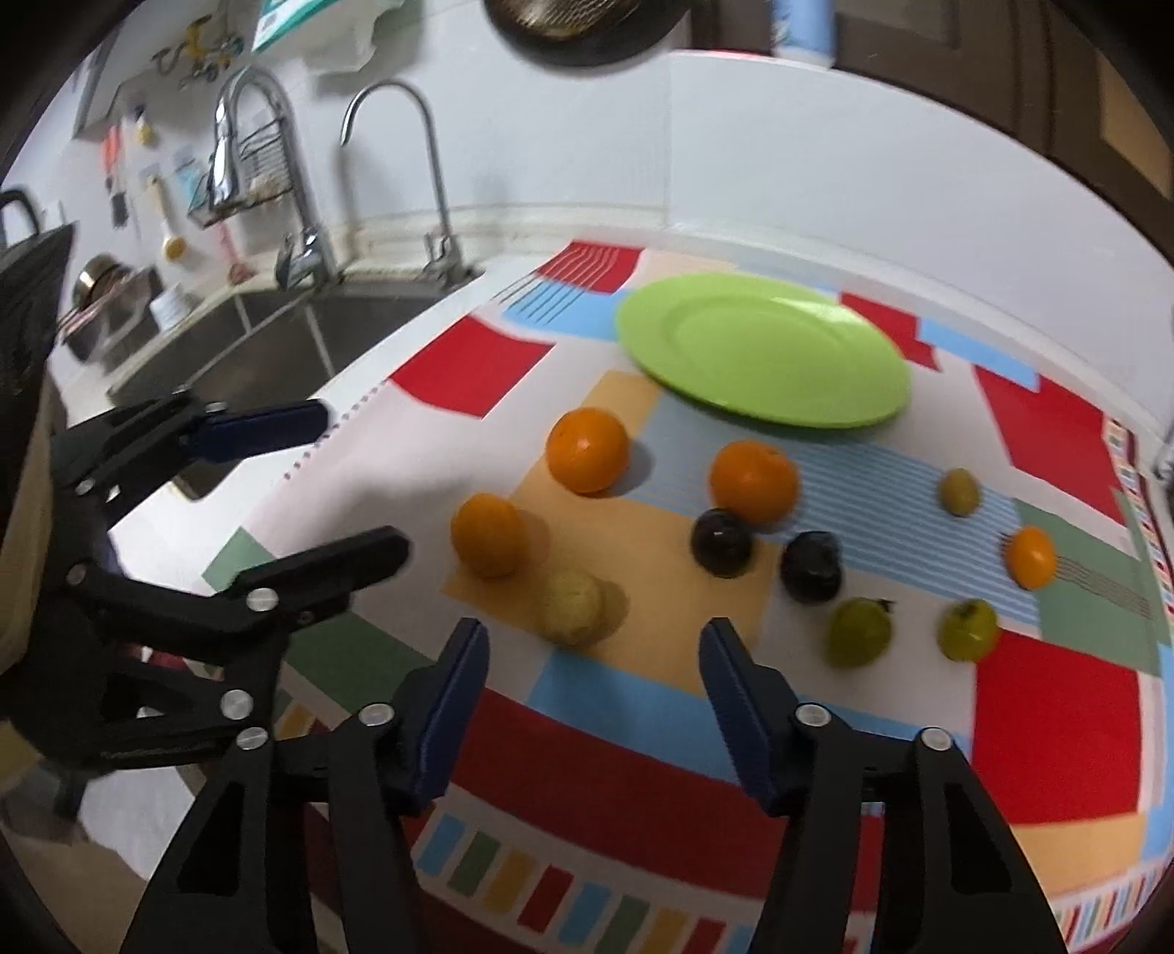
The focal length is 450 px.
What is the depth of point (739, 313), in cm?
33.4
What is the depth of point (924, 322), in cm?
32.6
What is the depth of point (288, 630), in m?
0.091
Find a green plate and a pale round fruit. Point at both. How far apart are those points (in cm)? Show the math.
Green plate: at (764, 349), depth ≈ 29.8 cm
Pale round fruit: at (572, 594), depth ≈ 15.6 cm
Difference across the image ≈ 19.4 cm
Depth difference = 29.8 − 15.6 = 14.2 cm
Total distance = √(difference across the image² + depth difference²) = √(19.4² + 14.2²) = 24.0 cm
